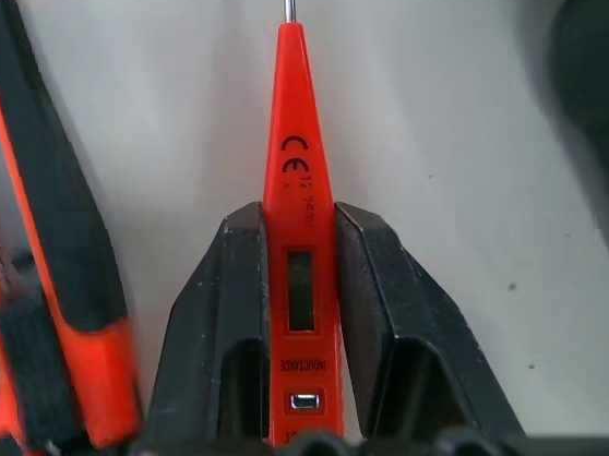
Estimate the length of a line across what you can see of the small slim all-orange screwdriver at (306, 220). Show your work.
Physical size ≈ 1.4 cm
Edges: (266, 222), (334, 220)
Size in the image = √((334 − 266)² + (222 − 220)²) = 68 px
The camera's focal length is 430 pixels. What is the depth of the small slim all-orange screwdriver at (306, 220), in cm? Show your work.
Distance = focal length × physical size / size in the image = 430 × 1.4 / 68 = 8.9 cm
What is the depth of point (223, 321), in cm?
6.3
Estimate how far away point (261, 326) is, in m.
0.062
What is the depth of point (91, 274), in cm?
8.9
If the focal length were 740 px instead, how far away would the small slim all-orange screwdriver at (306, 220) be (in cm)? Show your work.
Distance = focal length × physical size / size in the image = 740 × 1.4 / 68 = 15.2 cm
